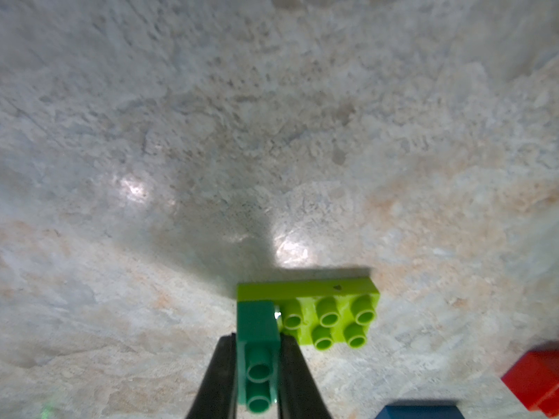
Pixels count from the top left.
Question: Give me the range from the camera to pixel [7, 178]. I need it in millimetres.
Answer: 68

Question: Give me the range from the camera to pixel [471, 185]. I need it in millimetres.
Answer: 102

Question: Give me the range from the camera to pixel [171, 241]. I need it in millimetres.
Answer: 89

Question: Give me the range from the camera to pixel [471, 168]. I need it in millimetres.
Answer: 98

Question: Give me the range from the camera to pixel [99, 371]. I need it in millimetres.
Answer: 117

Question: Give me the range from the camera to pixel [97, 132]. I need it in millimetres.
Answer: 68

